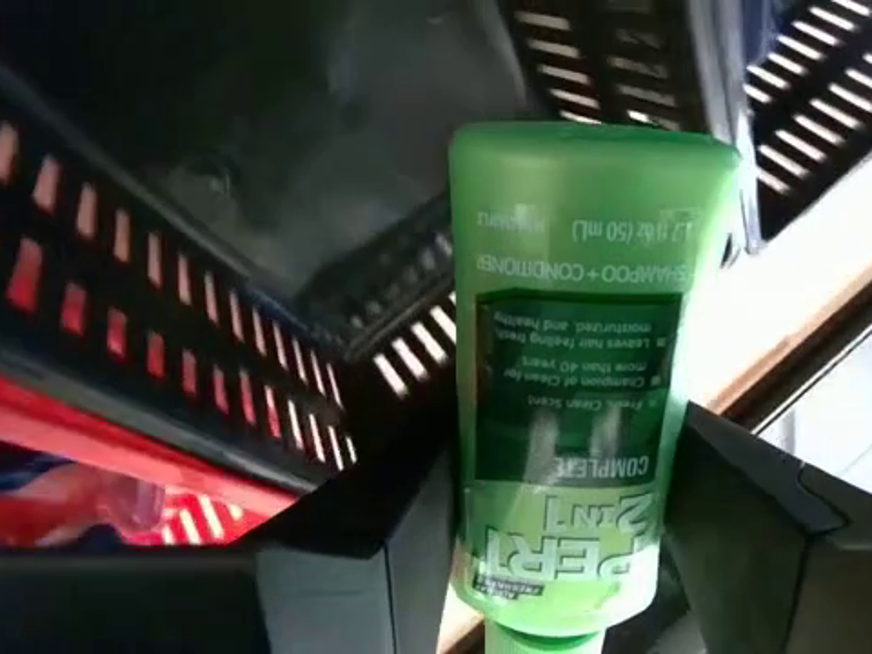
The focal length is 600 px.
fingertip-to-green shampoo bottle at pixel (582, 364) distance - 3.5 centimeters
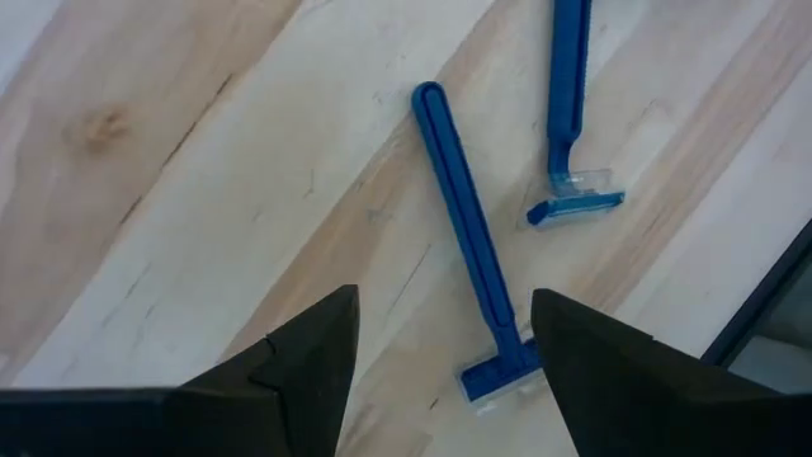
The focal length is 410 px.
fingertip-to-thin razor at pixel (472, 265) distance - 3.6 centimeters
